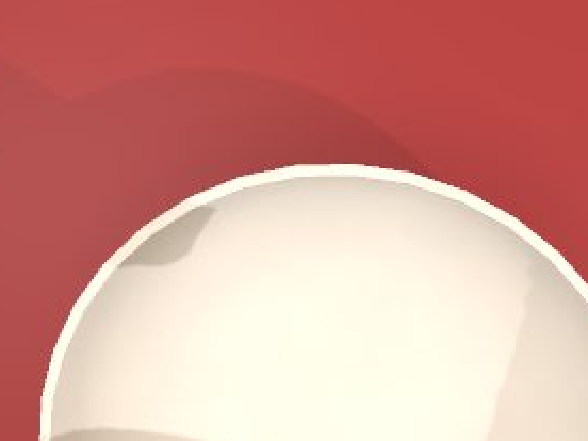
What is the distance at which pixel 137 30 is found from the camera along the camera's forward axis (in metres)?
0.257

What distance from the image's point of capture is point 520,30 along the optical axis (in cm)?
23.6

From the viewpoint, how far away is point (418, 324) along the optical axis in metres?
0.256

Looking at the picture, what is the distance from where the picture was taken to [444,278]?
0.247m

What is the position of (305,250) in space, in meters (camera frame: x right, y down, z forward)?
(0.004, 0.009, 0.252)

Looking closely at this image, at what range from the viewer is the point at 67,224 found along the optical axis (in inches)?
10.80

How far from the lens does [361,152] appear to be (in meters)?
0.252

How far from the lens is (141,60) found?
10.20 inches

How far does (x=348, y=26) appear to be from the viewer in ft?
0.805

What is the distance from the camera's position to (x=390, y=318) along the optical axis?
0.843ft
